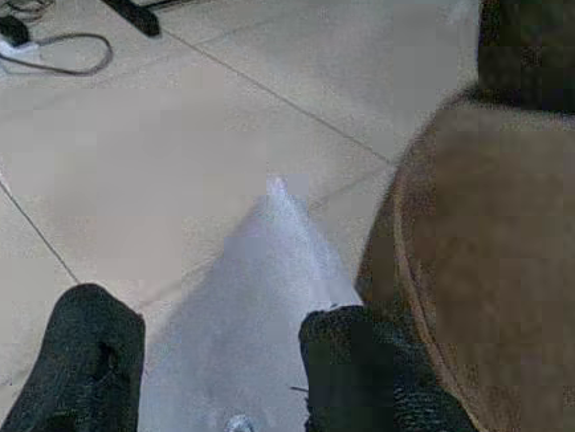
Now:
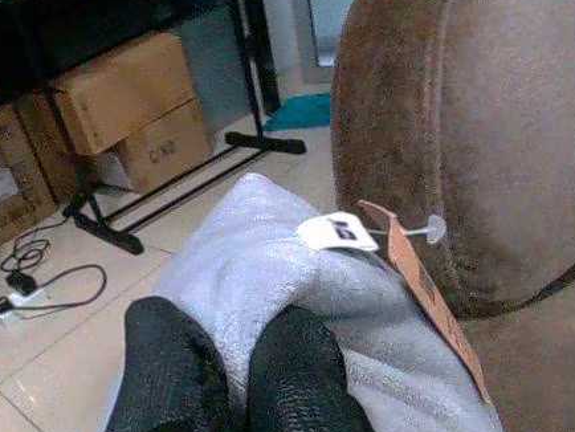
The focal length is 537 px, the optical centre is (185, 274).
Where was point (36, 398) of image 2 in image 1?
[11, 161]
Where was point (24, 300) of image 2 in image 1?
[13, 51]
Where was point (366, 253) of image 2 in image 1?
out of view
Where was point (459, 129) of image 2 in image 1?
out of view
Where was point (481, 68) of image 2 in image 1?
out of view
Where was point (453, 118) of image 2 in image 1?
out of view
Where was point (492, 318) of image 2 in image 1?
out of view
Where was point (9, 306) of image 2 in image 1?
out of view
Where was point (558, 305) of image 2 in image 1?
out of view
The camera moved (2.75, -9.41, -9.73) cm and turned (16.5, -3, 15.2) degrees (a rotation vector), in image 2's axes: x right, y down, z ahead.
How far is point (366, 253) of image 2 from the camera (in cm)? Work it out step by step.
In image 1: out of view, so can't triangulate
Estimated depth ≈ 11.9 cm
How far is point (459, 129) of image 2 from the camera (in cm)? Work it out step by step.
In image 1: out of view, so can't triangulate
Estimated depth ≈ 36.4 cm
